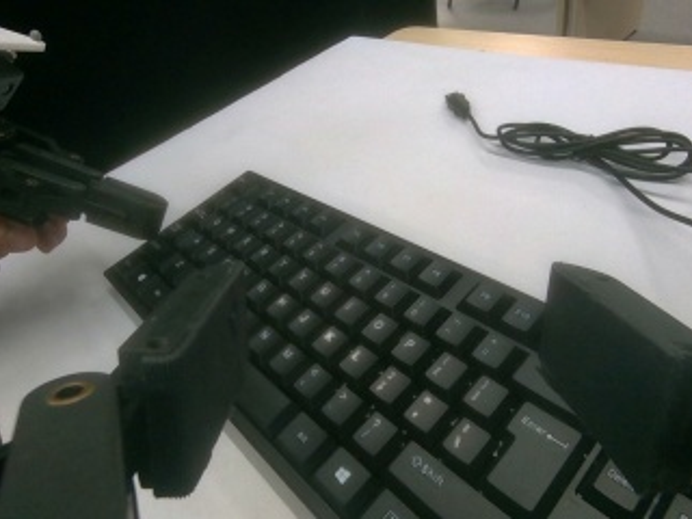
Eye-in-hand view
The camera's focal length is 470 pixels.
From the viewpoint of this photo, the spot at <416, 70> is 0.477 m away.
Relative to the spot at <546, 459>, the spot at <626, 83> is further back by 0.208 m.
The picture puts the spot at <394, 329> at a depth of 0.212 m.
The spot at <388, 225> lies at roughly 0.303 m from the camera.
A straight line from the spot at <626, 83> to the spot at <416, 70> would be 0.194 m long.
